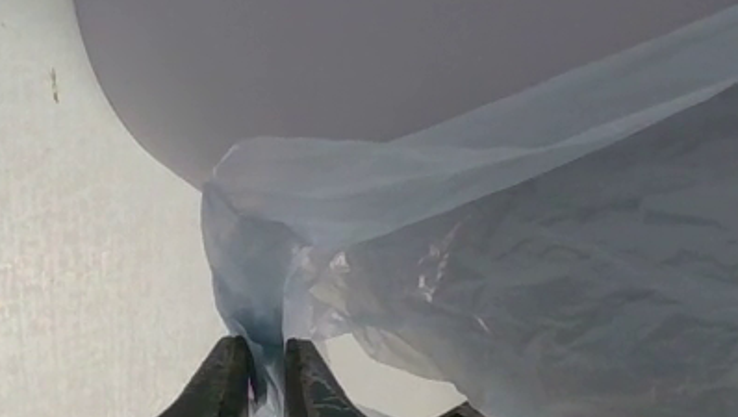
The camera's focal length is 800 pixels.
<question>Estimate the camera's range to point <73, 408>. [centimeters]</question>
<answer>Somewhere near 28.5 cm.</answer>
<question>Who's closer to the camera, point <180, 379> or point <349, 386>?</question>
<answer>That's point <180, 379>.</answer>
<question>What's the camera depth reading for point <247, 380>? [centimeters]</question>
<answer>13.5 cm from the camera.</answer>
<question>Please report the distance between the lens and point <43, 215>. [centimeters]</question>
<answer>24.8 cm from the camera.</answer>
